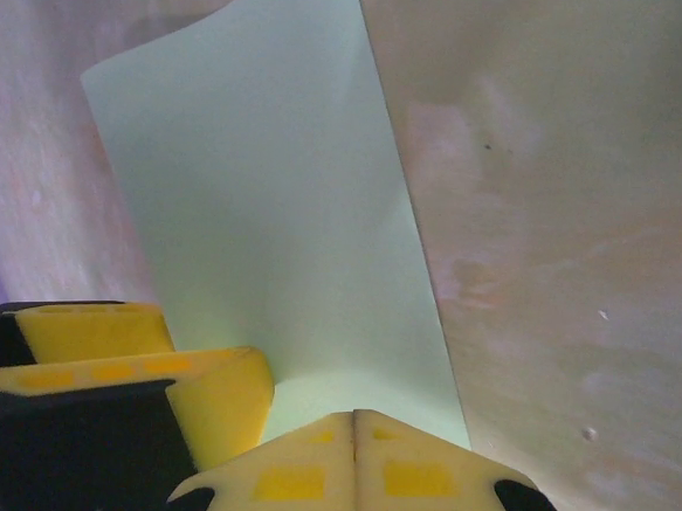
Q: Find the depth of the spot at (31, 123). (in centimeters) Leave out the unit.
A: 23.8
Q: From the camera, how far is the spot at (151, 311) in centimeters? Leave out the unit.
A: 16.6
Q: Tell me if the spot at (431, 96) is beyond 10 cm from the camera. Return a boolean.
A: false
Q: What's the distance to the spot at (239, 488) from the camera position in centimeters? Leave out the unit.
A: 6.4
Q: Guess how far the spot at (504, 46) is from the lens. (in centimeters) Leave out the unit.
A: 6.6
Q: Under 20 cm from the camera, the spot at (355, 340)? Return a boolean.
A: true
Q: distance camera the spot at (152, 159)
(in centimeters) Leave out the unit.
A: 13.8
